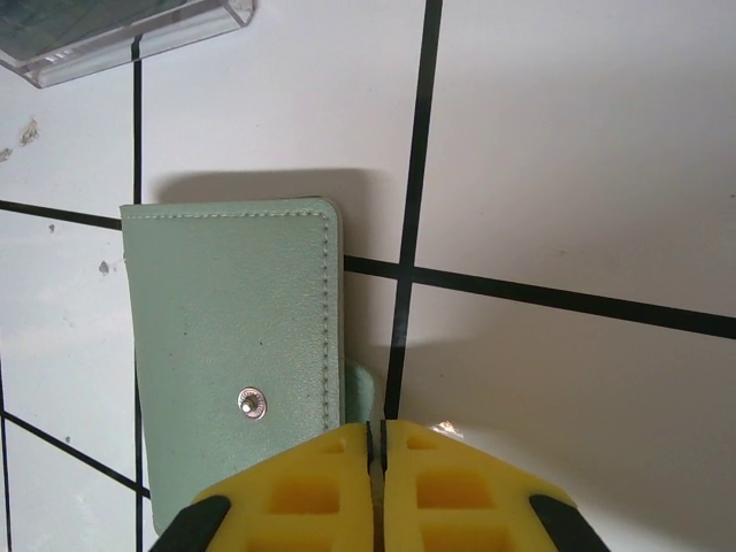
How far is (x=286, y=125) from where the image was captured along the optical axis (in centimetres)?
12.1

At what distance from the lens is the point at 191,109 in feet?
0.448

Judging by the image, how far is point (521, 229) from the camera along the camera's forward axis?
0.097 metres

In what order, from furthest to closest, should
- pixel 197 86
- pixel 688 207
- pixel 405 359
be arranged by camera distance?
pixel 197 86 > pixel 405 359 > pixel 688 207

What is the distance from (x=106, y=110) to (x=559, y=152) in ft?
0.482

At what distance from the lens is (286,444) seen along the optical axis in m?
0.113

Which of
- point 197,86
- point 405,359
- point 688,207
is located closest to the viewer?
point 688,207

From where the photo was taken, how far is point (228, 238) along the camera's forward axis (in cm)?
11.1

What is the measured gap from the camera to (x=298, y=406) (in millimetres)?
109

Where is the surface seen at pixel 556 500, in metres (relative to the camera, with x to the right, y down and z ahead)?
(0.025, 0.030, 0.061)

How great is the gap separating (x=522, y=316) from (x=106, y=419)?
16.4 centimetres

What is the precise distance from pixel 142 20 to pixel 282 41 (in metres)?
0.057

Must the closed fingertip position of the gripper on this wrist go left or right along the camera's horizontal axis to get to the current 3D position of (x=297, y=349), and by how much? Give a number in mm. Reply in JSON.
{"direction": "left", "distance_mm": 19}

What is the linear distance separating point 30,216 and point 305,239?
150mm

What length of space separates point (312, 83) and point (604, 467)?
11.3cm

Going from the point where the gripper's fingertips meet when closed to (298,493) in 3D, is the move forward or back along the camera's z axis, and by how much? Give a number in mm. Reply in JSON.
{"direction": "back", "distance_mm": 23}

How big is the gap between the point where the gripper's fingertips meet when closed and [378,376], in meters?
0.026

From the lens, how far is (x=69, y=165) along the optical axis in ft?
0.551

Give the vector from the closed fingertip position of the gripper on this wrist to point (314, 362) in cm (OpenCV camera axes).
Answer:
(-1.4, -1.5, 1.2)

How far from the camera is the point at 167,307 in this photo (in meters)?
0.124

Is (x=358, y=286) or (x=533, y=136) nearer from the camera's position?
(x=533, y=136)

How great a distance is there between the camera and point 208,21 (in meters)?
0.129

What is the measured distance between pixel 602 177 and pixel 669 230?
1.6 cm

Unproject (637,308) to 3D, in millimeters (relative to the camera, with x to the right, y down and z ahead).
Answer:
(53, 5, 89)

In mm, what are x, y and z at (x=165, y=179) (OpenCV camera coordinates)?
(-65, -32, 145)

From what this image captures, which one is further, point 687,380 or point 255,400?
point 255,400
